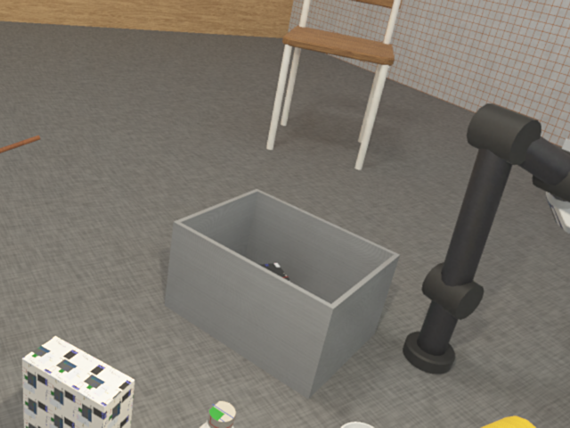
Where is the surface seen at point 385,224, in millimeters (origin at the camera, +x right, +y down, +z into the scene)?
(336, 34, 1908)

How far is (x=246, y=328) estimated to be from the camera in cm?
115.2

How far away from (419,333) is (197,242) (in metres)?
0.539

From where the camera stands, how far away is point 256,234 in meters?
1.455

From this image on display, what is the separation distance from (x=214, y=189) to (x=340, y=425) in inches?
40.48

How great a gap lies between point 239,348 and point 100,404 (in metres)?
0.466

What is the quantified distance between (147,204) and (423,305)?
0.861 metres

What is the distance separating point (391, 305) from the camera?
1468 millimetres

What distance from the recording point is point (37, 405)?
806 mm

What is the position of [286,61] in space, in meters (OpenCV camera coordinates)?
(0.005, -0.599, 2.202)

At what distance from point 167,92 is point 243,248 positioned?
5.388 feet

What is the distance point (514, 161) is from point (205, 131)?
160.9 cm

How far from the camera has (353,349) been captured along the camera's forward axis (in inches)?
48.77

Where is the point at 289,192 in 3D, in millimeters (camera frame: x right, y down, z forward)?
(14, -78, 2000)

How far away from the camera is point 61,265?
134.5 centimetres

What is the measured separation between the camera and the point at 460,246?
113.8cm

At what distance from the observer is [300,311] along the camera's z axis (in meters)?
1.057

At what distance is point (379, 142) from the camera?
107.97 inches
